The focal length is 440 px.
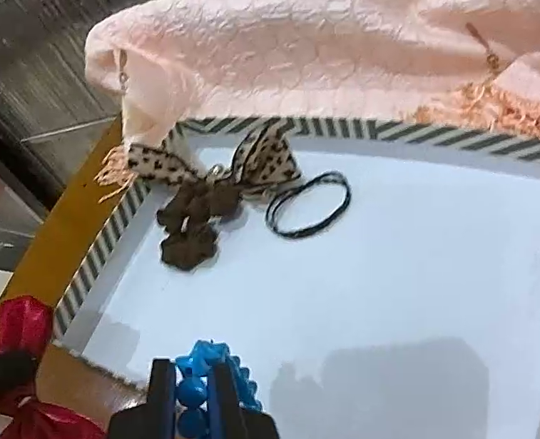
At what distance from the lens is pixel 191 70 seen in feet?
1.480

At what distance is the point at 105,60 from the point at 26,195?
1.137 m

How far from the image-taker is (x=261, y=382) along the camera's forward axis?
9.81 inches

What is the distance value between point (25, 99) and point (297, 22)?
100.0 centimetres

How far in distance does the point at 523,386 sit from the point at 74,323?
308mm

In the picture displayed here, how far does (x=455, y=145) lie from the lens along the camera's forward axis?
0.952 feet

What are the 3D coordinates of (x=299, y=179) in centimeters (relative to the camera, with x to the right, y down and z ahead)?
(2.4, -3.1, 34.2)

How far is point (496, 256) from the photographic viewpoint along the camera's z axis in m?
0.251

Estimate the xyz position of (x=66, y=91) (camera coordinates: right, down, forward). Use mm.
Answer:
(-495, -336, 983)

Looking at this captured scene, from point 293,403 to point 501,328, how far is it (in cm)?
12.9

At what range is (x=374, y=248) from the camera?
284 mm

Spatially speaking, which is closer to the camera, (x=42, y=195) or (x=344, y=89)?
(x=344, y=89)

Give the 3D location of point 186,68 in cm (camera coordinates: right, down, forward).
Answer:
(-8.5, -16.5, 45.1)

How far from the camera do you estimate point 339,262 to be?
28.6 centimetres

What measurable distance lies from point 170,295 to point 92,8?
714 millimetres

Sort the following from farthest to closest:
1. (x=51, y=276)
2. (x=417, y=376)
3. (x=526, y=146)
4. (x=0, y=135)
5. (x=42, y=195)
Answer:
(x=42, y=195) > (x=0, y=135) > (x=51, y=276) > (x=526, y=146) > (x=417, y=376)

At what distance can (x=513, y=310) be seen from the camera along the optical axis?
22.6 cm

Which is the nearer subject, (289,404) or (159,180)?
(289,404)

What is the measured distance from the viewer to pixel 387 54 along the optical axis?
1.168 feet

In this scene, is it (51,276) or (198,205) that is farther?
(51,276)

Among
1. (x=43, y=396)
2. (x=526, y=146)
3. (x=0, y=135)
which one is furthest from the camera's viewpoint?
(x=0, y=135)

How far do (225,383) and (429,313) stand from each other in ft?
0.591

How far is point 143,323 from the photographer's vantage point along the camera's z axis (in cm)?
30.4
